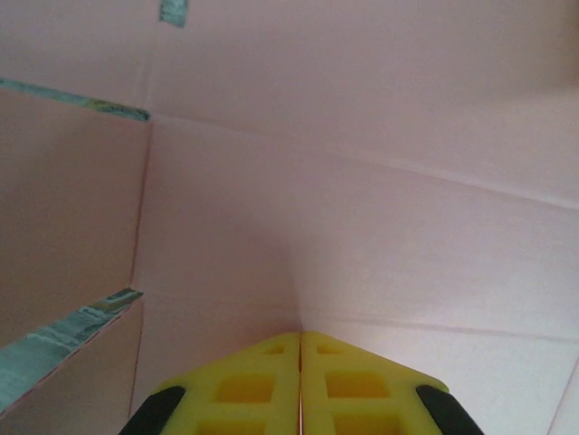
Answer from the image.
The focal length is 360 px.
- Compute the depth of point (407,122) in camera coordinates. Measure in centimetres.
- 8.7 centimetres
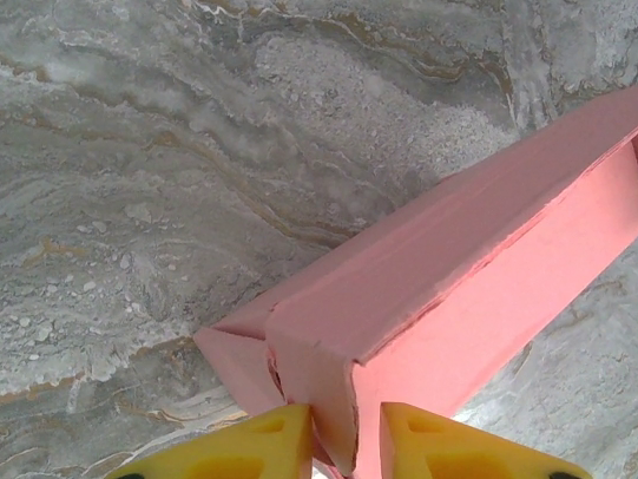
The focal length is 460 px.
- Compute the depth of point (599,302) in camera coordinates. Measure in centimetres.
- 29.7 centimetres
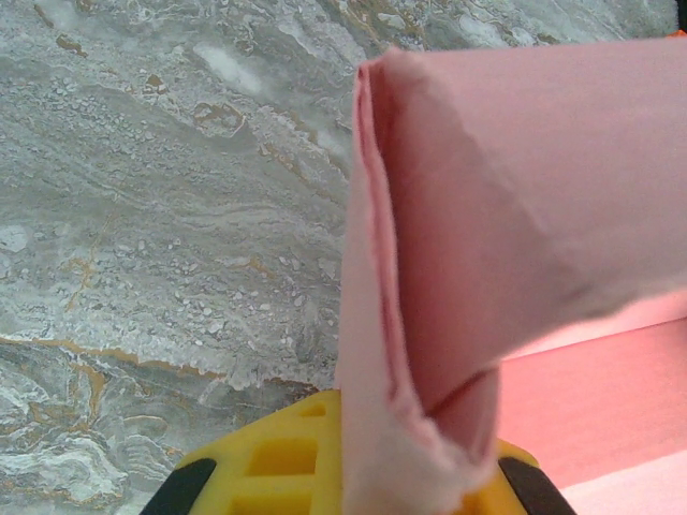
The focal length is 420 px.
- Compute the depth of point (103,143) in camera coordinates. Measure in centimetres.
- 17.3 centimetres
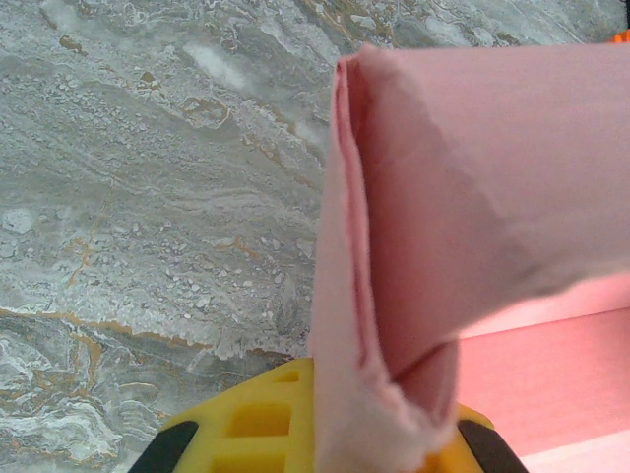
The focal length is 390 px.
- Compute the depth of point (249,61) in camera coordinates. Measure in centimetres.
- 20.3 centimetres
